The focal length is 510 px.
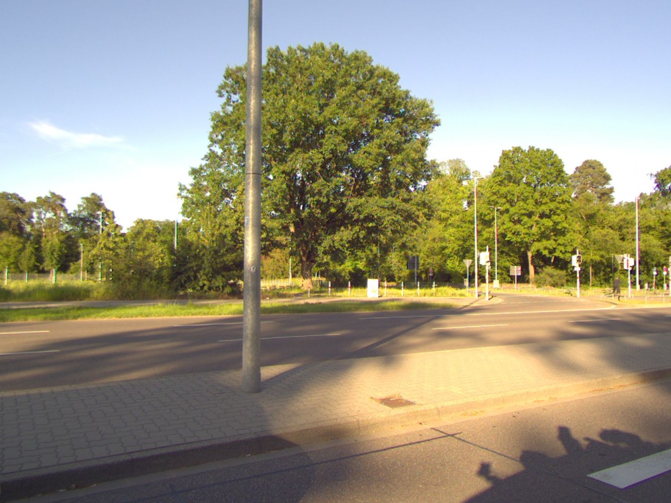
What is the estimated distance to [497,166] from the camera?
3168 inches

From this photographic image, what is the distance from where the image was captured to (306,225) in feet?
138

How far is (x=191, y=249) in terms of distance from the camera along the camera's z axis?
2605cm

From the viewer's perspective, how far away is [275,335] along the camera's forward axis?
10467 mm

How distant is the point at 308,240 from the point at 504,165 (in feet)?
159

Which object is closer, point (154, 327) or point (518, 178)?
point (154, 327)

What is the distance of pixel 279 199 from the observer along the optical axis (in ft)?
131

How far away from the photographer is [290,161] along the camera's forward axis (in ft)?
120

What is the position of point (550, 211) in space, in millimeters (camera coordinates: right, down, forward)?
(31660, -5678, 77193)

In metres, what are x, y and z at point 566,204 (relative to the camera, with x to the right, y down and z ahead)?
(35.14, -6.97, 80.07)

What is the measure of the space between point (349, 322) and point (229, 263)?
48.1 ft

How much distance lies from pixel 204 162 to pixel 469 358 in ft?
134

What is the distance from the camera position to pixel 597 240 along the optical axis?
7965cm

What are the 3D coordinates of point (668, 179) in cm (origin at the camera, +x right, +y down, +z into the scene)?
(5118, -1062, 8185)

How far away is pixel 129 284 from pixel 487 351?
67.1 feet

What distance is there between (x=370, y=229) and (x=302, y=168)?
13630 mm

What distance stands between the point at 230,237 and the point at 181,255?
8.96ft

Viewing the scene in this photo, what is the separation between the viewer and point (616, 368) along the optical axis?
730cm

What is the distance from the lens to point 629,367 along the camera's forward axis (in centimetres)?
743

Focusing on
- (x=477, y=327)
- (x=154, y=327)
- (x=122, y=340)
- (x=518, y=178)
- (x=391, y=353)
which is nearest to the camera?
(x=391, y=353)

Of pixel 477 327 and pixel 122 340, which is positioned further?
pixel 477 327

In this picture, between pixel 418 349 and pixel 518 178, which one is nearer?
pixel 418 349

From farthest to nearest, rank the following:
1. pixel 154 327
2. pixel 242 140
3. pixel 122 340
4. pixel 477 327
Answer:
pixel 477 327 > pixel 154 327 > pixel 122 340 > pixel 242 140
